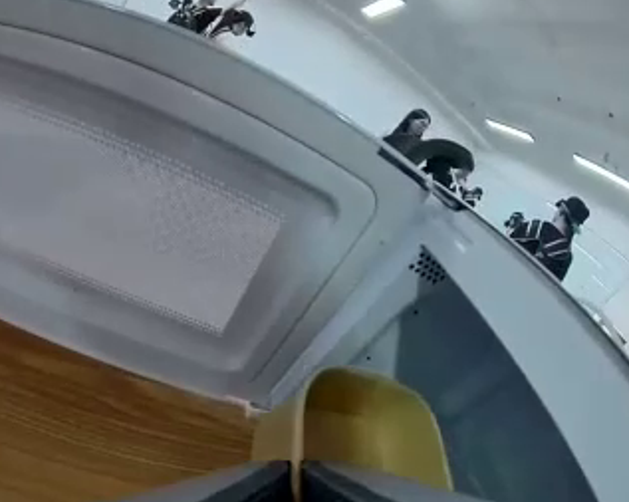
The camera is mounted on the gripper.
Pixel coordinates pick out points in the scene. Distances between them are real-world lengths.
Q1. Tell me the distance between point (520, 272) and point (40, 455). Use a full sentence.
A1. The actual distance between point (520, 272) and point (40, 455) is close to 311 mm.

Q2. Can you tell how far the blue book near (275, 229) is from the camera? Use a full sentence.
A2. I can't answer that: there isn't a blue book in the photo.

Q3. Point to the yellow container, then give the depth in mm.
A3. (370, 403), 144 mm

Q4. What's the range from the camera to point (165, 70)? Use a full sentence.
A4. The picture puts point (165, 70) at a depth of 132 mm.

